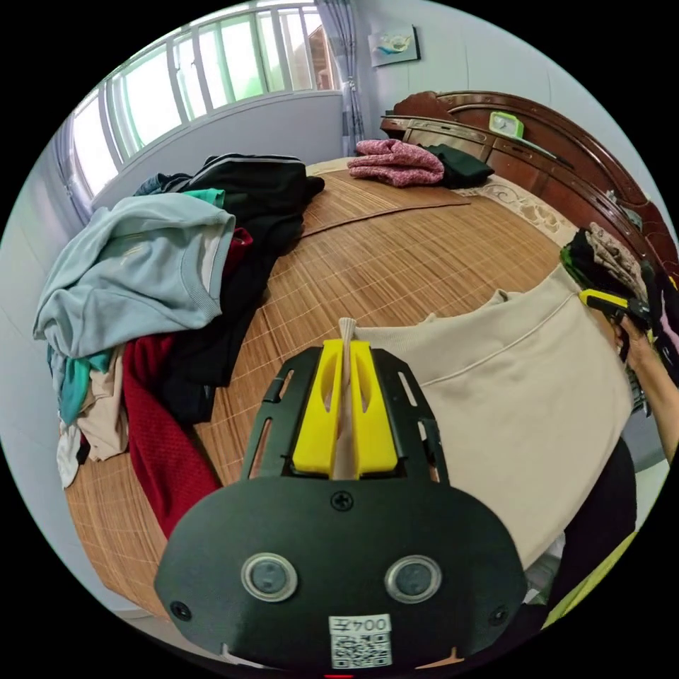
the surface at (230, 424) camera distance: 235 millimetres
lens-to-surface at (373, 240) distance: 405 millimetres
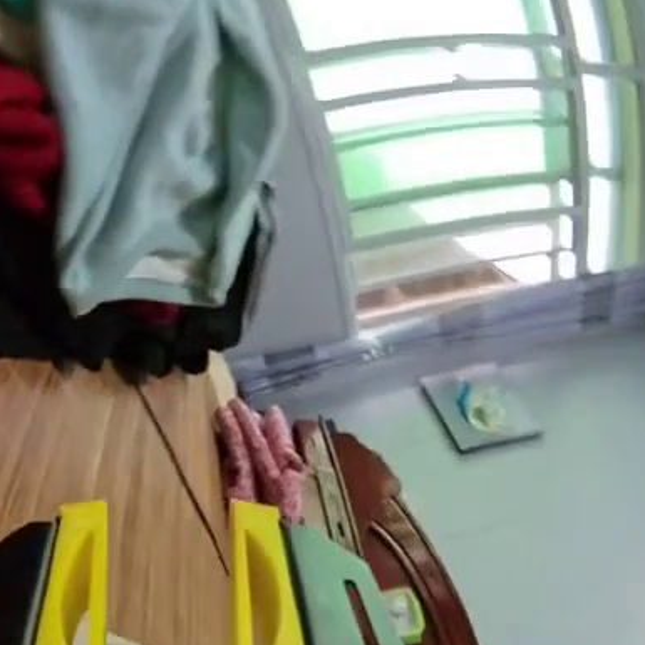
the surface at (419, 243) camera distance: 2741 millimetres
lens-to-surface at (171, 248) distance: 398 millimetres
